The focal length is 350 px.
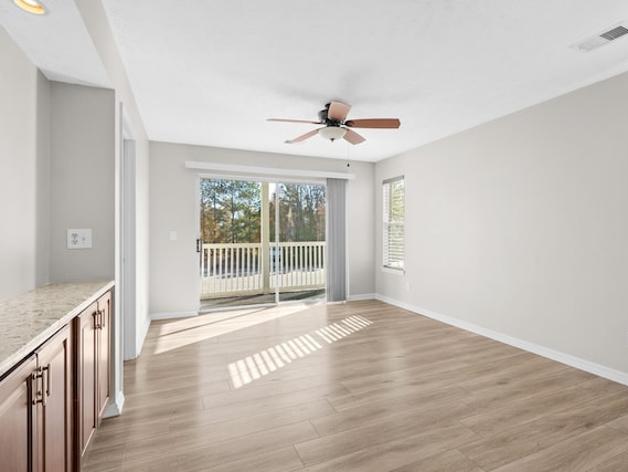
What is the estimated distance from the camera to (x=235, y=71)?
2738 mm

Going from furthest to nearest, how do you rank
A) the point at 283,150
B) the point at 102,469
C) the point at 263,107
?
1. the point at 283,150
2. the point at 263,107
3. the point at 102,469

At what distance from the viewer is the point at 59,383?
142 centimetres

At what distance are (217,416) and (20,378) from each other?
4.80ft

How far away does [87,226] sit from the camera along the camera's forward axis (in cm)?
220

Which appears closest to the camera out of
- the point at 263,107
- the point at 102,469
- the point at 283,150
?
the point at 102,469

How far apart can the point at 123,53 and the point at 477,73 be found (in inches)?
105

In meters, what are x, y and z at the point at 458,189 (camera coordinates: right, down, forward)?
(1.82, -0.58, 4.29)

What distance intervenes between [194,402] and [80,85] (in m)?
2.22

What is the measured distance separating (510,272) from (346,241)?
2.75 m

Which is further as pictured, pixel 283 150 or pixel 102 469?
pixel 283 150

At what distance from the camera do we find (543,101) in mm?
3246

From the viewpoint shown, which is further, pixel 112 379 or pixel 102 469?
pixel 112 379

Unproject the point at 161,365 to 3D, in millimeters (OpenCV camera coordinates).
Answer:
(-1368, 1164, 3190)

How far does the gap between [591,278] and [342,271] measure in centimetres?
350

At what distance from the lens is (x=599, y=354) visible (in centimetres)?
282

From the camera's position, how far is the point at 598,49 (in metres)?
2.32

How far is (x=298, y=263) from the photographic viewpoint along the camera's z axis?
5783 millimetres

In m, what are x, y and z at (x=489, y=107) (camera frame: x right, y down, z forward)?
(1.78, -1.30, 3.45)

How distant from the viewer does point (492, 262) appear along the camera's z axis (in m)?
3.82

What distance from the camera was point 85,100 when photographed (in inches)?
87.7

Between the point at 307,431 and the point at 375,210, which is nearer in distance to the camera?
the point at 307,431

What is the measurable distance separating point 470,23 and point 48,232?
283cm
